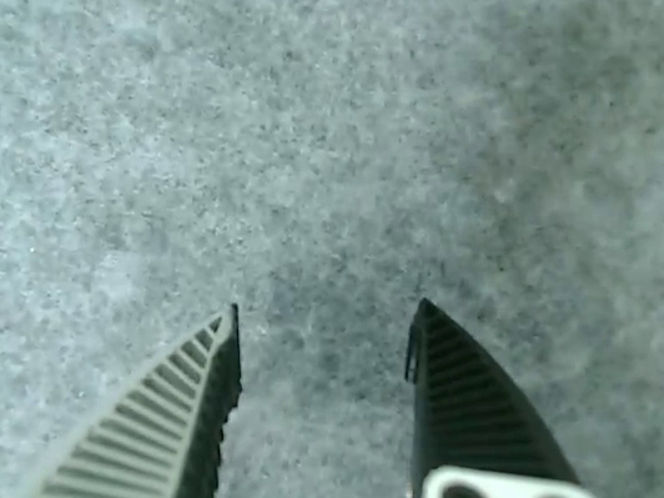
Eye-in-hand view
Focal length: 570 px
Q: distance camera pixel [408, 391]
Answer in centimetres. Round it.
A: 17 centimetres.
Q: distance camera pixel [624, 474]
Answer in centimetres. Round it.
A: 18 centimetres.
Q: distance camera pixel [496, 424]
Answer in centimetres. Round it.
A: 9 centimetres.
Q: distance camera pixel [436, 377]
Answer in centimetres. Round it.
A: 11 centimetres.
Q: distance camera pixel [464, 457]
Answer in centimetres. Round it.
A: 9 centimetres.
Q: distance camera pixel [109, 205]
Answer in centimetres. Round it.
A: 16 centimetres.
